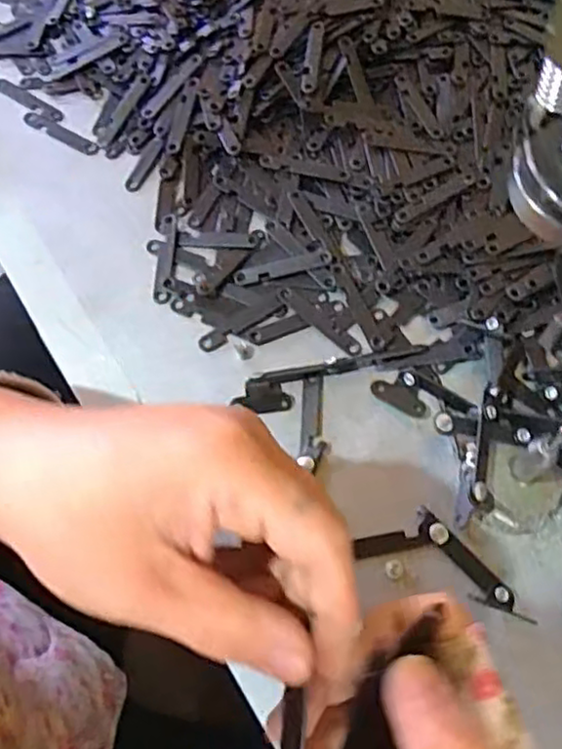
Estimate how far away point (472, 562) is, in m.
0.293
